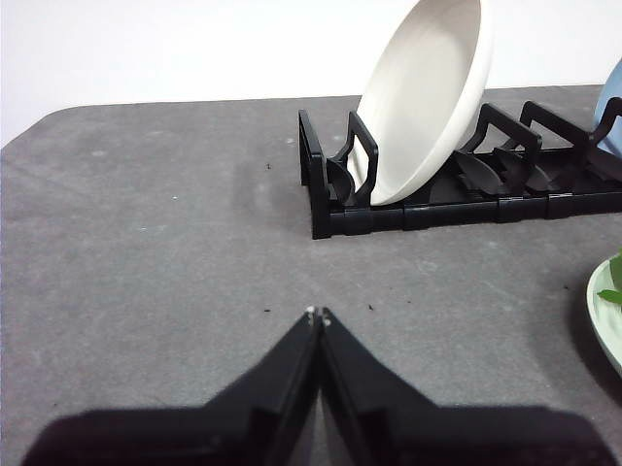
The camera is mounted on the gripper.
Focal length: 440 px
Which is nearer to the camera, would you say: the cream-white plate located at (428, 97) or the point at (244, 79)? the cream-white plate located at (428, 97)
